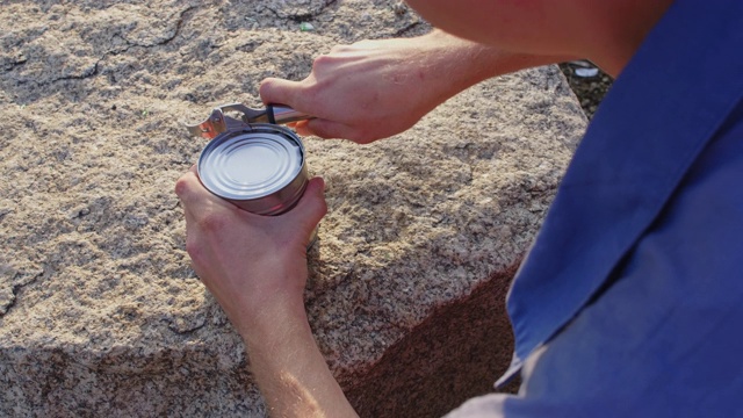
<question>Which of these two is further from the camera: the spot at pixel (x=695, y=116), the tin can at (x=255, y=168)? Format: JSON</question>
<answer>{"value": "tin can at (x=255, y=168)"}</answer>
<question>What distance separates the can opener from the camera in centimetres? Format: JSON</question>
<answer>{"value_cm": 98.9}</answer>
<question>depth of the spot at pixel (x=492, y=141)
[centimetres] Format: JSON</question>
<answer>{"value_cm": 110.4}</answer>
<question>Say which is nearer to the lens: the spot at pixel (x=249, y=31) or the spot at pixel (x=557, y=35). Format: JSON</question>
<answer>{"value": "spot at pixel (x=557, y=35)"}</answer>
